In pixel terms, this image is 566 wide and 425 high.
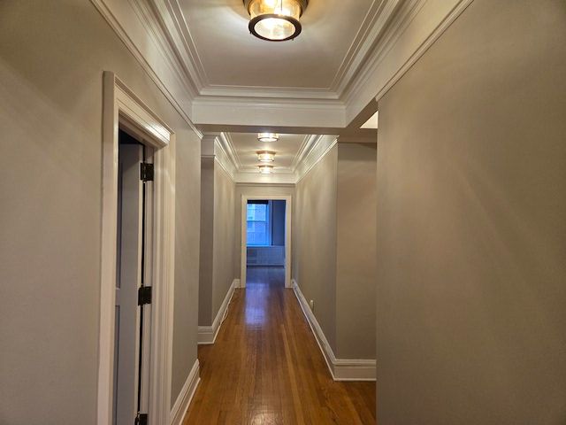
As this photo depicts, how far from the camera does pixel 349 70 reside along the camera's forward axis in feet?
6.79

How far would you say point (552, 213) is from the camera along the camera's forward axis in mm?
703

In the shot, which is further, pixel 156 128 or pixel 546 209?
pixel 156 128

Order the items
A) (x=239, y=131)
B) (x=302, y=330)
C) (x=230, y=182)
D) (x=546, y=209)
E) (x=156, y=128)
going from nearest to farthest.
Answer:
(x=546, y=209) → (x=156, y=128) → (x=239, y=131) → (x=302, y=330) → (x=230, y=182)

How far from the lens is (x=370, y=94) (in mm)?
1952

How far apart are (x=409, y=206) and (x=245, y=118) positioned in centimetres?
155

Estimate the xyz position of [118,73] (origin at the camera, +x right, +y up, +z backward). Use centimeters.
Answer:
(-63, 54, -122)

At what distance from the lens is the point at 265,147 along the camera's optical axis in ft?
15.2

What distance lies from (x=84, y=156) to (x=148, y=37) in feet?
2.73

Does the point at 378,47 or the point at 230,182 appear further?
the point at 230,182

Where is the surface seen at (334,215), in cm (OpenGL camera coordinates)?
(50, -3, -310)

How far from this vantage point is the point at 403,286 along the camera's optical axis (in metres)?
1.49

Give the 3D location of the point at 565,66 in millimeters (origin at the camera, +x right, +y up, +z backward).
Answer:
(600, 309, -675)

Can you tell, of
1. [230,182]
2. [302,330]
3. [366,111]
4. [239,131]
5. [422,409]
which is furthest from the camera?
[230,182]

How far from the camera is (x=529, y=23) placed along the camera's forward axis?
2.53 ft

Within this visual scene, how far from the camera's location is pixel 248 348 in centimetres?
368

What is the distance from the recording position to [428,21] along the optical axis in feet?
4.07

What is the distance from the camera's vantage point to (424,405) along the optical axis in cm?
127

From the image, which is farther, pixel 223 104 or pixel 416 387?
pixel 223 104

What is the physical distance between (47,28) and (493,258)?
1336 mm

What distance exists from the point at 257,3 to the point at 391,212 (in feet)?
3.86

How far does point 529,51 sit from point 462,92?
270 millimetres

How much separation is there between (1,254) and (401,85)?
1.61 metres
